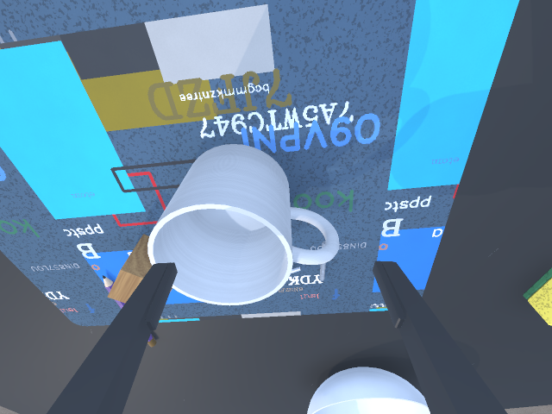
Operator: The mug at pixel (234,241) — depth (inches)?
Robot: 9.3 in
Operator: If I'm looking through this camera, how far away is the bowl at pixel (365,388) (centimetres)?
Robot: 34.3 cm
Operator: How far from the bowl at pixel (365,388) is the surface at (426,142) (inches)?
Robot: 12.6 in
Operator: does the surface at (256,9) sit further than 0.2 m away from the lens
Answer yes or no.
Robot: no
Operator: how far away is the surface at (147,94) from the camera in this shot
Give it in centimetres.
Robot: 18.2 cm
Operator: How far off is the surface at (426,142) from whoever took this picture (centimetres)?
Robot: 19.9 cm
